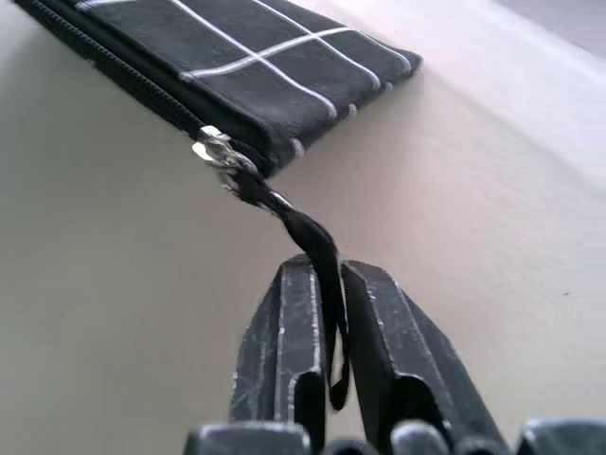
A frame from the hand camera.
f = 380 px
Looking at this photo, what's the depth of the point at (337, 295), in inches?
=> approx. 3.4 inches
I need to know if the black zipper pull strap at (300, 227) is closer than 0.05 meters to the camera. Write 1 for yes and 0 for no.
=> 0
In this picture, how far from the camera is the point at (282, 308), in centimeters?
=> approx. 6.9 centimeters
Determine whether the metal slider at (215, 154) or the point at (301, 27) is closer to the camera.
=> the metal slider at (215, 154)
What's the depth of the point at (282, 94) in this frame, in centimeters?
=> approx. 11.3 centimeters
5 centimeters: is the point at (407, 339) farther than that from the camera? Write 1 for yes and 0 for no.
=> 1
